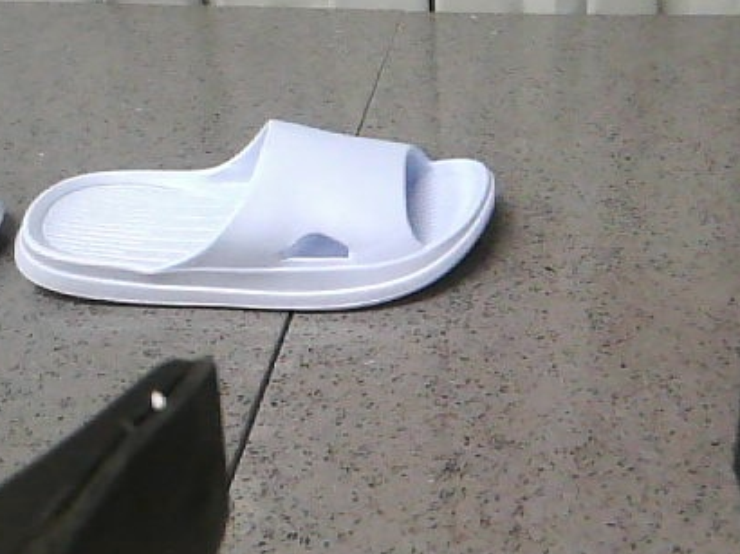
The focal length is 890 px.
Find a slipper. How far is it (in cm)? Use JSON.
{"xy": [314, 221], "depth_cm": 42.0}
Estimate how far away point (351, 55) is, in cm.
68.5
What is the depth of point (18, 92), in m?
0.64
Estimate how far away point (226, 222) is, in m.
0.41
